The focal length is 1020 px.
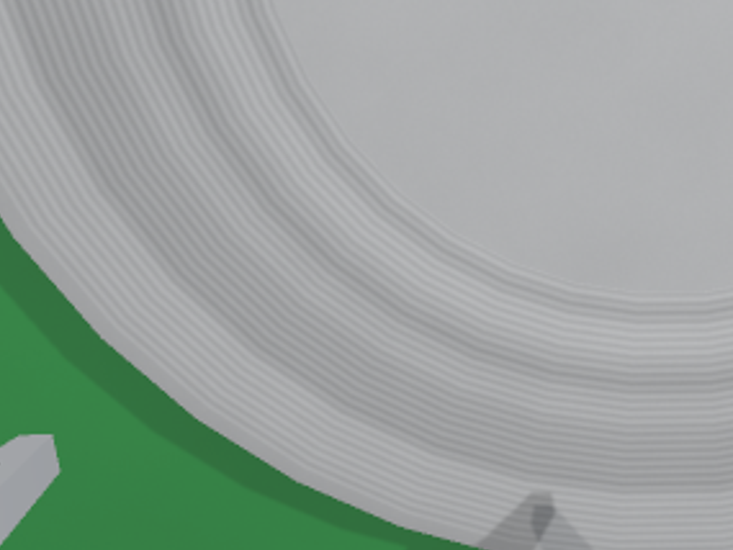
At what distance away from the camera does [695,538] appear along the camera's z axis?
0.18 m

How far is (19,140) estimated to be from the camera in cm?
17.2

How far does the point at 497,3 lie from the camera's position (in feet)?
0.55

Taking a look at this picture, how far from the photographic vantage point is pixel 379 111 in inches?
6.93

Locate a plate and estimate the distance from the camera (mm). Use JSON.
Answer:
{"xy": [682, 65], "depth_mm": 165}

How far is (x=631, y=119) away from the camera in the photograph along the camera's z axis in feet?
0.56

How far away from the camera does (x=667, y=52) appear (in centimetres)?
16.5

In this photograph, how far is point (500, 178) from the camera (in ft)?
0.58

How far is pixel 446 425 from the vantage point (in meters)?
0.19
